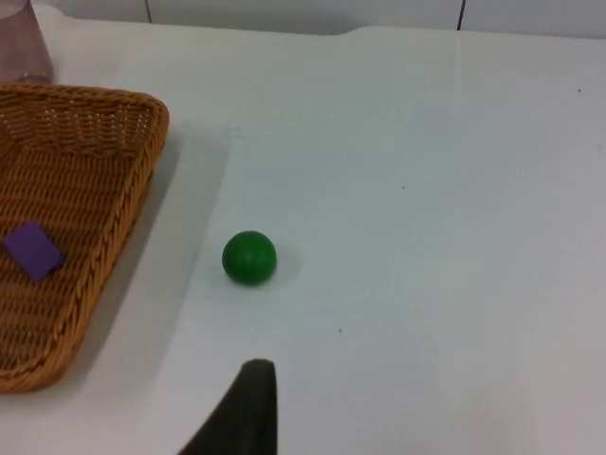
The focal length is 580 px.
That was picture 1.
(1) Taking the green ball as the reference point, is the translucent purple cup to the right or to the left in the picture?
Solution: left
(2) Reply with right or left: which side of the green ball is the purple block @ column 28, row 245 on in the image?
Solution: left
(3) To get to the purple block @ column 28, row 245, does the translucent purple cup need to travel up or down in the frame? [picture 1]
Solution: down
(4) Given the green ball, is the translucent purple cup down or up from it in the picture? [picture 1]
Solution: up
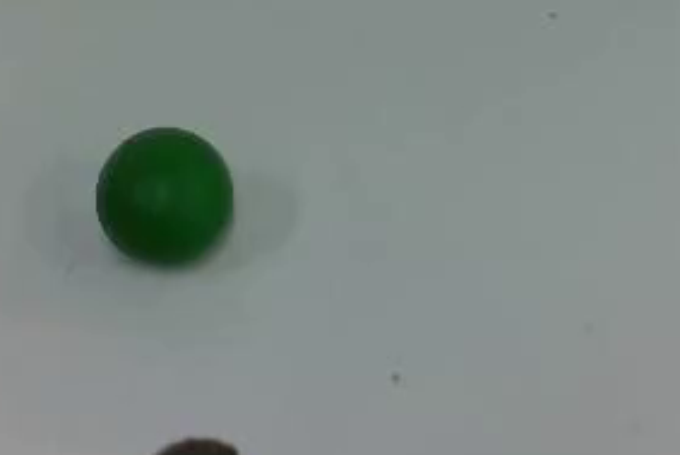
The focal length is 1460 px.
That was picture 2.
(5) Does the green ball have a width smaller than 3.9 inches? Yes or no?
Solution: yes
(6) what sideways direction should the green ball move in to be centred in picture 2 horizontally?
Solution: right
